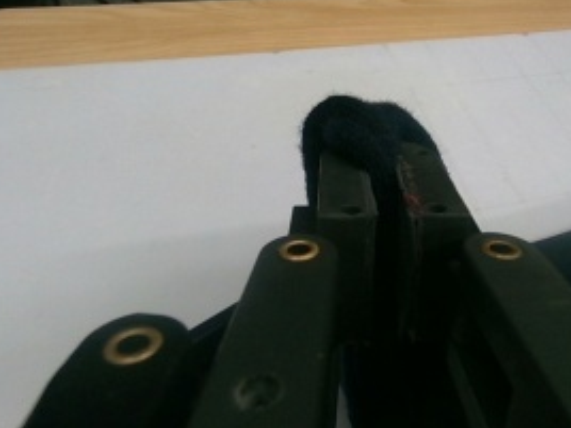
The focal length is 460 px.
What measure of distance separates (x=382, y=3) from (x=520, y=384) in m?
0.400

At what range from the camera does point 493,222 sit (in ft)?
0.771

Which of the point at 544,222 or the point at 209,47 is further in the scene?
the point at 209,47

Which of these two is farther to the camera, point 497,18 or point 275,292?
point 497,18

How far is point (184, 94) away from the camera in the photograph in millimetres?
287

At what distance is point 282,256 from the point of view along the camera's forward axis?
0.076m

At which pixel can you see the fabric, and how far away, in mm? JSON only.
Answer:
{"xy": [367, 124], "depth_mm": 100}

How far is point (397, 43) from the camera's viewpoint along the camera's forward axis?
12.91 inches

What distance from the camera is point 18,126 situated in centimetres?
26.7

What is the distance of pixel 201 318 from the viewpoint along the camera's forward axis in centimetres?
20.3

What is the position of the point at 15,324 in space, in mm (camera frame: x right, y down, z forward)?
(-107, 45, 202)

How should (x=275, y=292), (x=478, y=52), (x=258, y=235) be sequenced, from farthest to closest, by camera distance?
(x=478, y=52) → (x=258, y=235) → (x=275, y=292)

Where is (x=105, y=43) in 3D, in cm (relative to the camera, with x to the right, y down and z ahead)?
(-12.5, -12.0, 34.5)

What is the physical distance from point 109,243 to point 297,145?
0.109 metres

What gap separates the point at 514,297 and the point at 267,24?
0.348 metres

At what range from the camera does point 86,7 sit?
372mm

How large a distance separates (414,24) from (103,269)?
1.007 ft

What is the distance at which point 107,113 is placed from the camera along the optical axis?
27.5 centimetres
